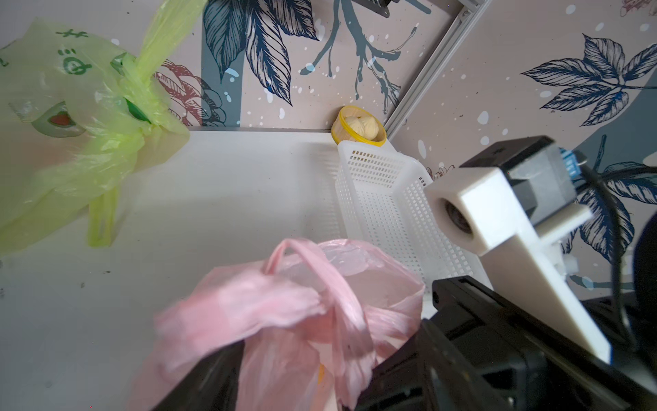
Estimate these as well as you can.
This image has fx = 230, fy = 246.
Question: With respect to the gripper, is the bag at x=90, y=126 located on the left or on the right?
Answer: left

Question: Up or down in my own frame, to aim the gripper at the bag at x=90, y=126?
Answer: up

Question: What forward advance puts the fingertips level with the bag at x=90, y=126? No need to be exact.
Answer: 0.18 meters

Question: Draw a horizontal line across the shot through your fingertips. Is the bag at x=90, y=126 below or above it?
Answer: above

